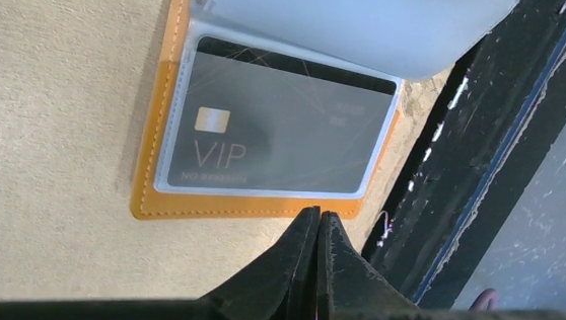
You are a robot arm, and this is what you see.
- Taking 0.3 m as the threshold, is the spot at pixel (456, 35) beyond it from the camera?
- No
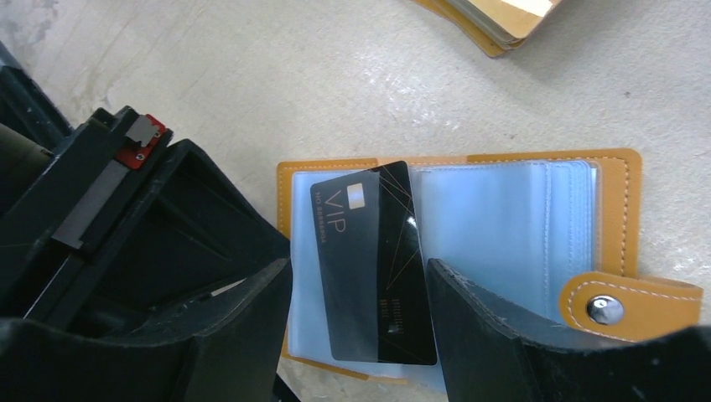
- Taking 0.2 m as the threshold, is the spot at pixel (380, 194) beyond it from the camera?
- No
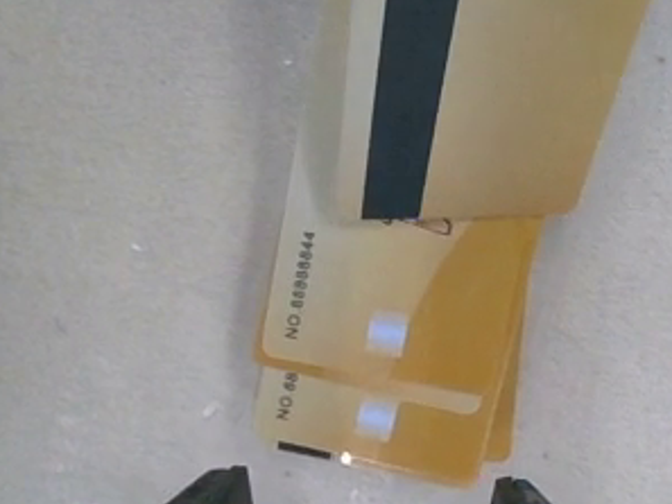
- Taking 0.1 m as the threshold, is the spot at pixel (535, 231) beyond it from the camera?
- Yes
